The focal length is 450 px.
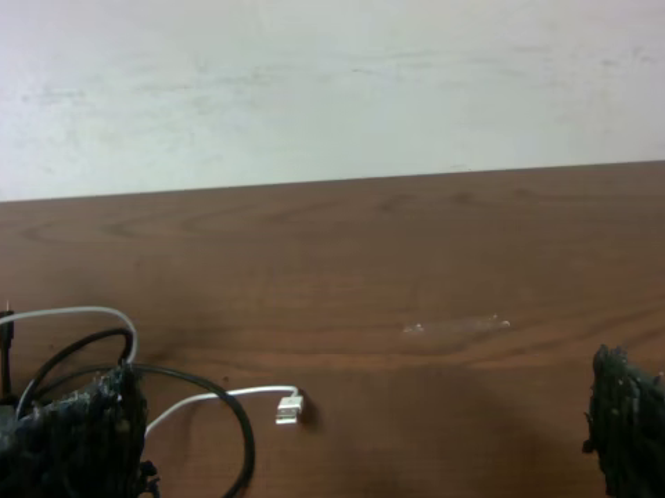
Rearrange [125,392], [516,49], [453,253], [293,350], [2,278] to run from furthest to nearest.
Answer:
[516,49]
[2,278]
[453,253]
[293,350]
[125,392]

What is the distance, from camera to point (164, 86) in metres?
0.573

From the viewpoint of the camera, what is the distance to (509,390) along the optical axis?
0.296 m

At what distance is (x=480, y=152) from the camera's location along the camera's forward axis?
1.941ft

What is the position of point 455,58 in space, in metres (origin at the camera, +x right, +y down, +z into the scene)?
(0.149, -0.231, 0.533)

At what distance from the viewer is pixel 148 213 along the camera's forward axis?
1.938 ft

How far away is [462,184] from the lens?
0.573m

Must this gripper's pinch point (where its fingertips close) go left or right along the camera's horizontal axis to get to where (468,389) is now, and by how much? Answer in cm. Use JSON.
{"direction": "right", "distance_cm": 8.8}

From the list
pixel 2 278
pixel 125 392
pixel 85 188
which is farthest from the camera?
pixel 85 188

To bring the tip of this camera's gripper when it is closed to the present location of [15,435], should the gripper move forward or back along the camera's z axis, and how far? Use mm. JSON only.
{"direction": "back", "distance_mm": 23}

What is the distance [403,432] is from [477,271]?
18.7 cm

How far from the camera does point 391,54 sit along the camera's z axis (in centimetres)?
53.6

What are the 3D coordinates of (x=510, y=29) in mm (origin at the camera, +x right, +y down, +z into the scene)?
(210, -259, 513)

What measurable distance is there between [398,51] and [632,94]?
303 mm

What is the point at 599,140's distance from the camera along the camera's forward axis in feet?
1.879

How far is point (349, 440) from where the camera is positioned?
0.279m

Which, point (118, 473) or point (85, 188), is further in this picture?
point (85, 188)

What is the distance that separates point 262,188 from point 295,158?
62 mm

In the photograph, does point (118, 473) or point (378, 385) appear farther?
point (378, 385)

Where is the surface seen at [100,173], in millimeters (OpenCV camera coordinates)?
(-323, -106, 643)

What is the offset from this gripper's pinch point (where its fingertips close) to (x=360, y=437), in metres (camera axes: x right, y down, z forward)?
(0.013, 0.084, 0.185)

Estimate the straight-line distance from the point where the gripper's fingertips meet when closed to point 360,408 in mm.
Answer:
216

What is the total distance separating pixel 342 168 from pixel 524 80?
0.255 meters

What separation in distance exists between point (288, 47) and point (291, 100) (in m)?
0.062

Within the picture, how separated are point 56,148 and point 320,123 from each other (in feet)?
1.193

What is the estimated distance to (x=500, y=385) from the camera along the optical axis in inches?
11.85

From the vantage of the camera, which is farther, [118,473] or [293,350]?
[293,350]
